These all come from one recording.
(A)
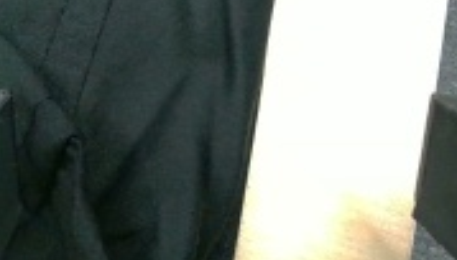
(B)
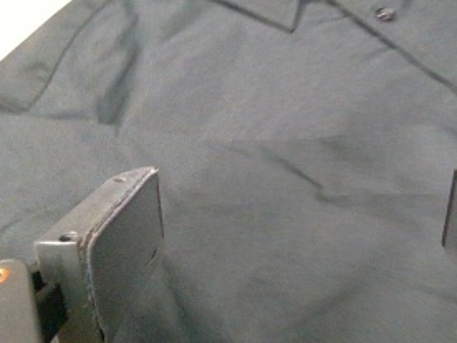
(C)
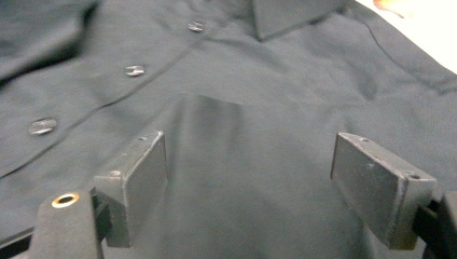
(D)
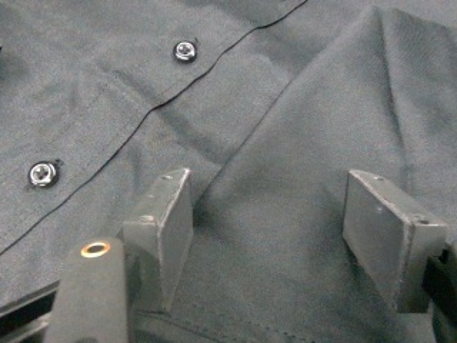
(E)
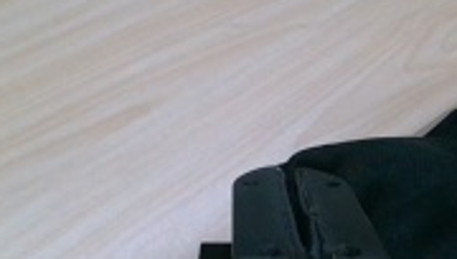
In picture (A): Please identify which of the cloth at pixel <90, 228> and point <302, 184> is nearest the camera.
Should be the cloth at pixel <90, 228>.
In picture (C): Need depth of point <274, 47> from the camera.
19.5 centimetres or so.
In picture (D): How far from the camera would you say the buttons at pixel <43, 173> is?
Looks like 11.8 centimetres.
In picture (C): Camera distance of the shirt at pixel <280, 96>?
17.1 centimetres or so.
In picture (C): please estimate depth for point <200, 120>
15.5 centimetres.
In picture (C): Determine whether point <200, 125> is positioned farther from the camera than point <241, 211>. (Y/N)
Y
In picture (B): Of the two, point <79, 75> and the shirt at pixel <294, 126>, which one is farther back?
Point <79, 75> is deeper.
